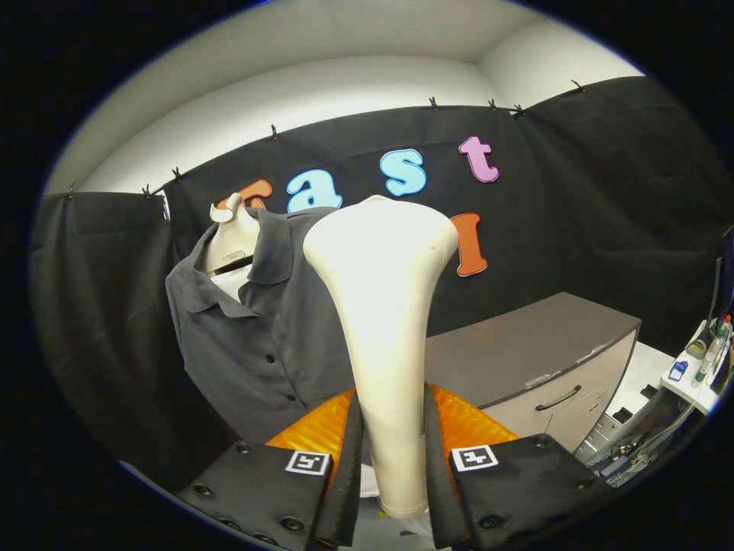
the steamer at (385,306) depth estimate	11.4 cm.
the mannequin at (232,233) depth	48.5 cm.
the spot at (507,451) depth estimate	5.3 cm.
the shirt at (262,337) → the mannequin at (232,233) length	26.0 cm.
the spot at (327,379) distance from viewpoint	47.7 cm.
the spot at (223,262) depth from viewpoint	47.8 cm.
camera-to-shirt at (262,337) distance	47.3 cm.
the spot at (283,221) distance from viewpoint	48.9 cm.
